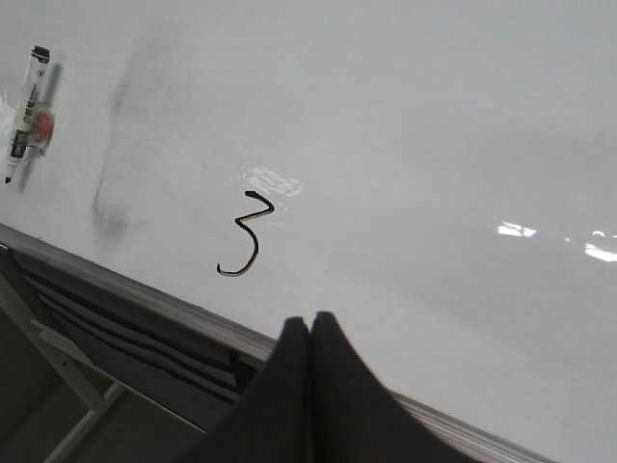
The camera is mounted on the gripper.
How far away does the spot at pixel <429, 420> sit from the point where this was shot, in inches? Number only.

11.8

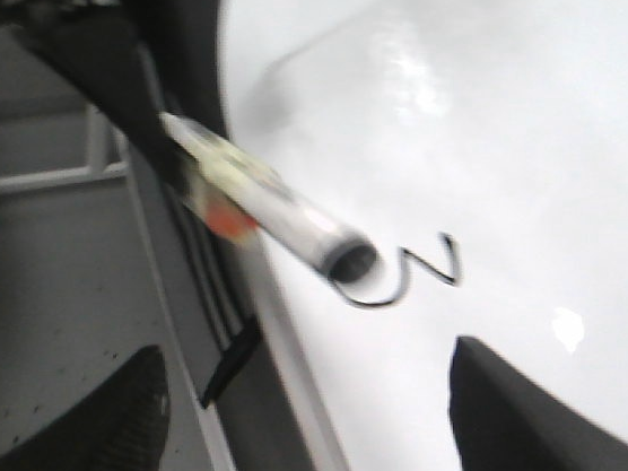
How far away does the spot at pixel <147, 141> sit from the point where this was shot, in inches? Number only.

7.2

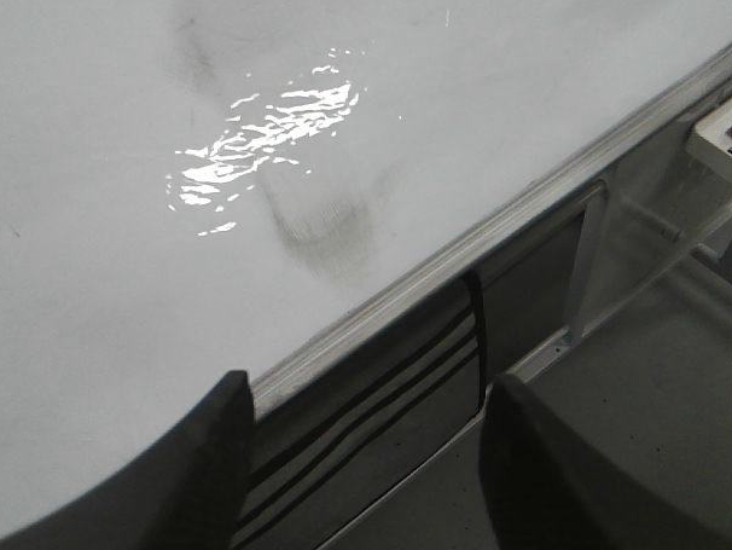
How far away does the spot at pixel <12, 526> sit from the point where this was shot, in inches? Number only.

11.1

